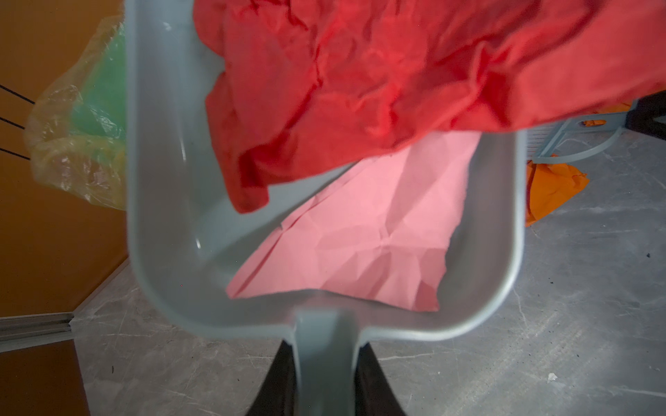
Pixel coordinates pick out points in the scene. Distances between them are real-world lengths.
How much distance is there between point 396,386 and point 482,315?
1.090ft

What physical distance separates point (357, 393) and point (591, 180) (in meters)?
0.459

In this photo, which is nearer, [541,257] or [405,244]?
[405,244]

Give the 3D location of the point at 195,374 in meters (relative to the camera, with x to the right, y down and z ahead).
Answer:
(-0.223, 0.274, 0.403)

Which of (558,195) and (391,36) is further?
(558,195)

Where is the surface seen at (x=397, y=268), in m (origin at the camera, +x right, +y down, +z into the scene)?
(0.027, 0.022, 0.086)

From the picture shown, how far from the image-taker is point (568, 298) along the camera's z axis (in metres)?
0.303

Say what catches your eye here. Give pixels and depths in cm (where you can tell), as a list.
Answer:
- dustpan [162,180]
- overhanging red scrap [360,90]: 8.3 cm

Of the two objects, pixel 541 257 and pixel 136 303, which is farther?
pixel 136 303

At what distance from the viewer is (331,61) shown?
0.085m

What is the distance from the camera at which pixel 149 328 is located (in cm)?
45.3

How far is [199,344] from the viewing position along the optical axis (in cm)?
41.7

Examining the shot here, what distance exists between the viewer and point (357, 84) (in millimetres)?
83

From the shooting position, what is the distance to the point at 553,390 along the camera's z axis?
28.4 cm

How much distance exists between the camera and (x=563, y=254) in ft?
1.039

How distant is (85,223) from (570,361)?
780mm

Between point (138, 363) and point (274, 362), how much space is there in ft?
1.764

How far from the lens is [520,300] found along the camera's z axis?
0.315 metres
